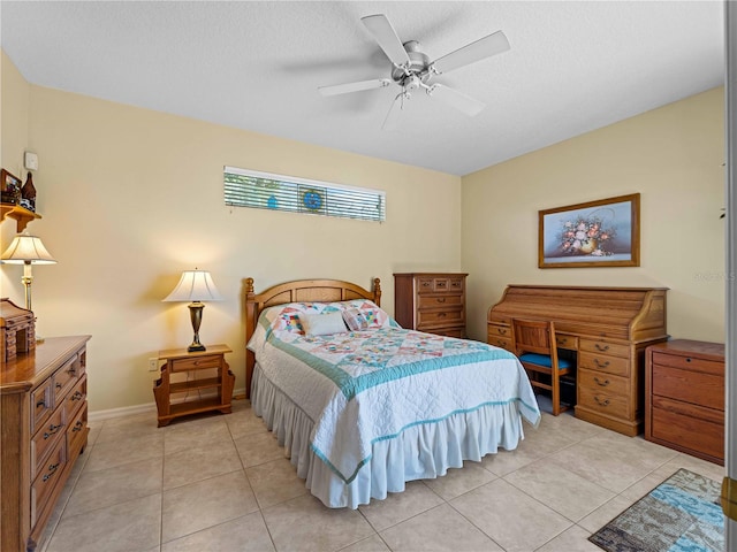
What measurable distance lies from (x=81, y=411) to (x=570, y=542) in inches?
118

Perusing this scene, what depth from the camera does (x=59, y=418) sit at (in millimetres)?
1864

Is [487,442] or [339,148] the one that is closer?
[487,442]

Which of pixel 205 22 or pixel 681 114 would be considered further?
pixel 681 114

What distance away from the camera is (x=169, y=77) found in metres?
2.60

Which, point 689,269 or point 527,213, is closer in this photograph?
point 689,269

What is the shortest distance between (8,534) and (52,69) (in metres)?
2.92

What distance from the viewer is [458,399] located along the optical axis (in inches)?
86.4

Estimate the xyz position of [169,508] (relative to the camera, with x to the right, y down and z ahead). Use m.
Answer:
(-1.09, 1.28, 1.87)

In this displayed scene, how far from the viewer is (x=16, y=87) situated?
8.13 ft

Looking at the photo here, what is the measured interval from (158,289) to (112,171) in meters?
1.09

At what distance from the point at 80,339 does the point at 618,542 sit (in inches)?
130

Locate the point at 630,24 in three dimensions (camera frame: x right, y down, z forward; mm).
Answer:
(1573, -1511, 2051)

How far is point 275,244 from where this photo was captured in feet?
12.2

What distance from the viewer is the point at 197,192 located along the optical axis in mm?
3322

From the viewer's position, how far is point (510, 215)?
4355mm

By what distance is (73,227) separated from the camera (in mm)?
2842

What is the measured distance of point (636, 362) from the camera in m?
2.76

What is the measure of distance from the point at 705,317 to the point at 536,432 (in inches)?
65.4

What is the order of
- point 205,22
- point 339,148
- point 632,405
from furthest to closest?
point 339,148
point 632,405
point 205,22

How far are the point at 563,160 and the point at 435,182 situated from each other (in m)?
1.64

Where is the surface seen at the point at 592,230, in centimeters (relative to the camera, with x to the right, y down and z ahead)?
(230, -47, 351)

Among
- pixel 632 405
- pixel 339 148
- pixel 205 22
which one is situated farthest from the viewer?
pixel 339 148
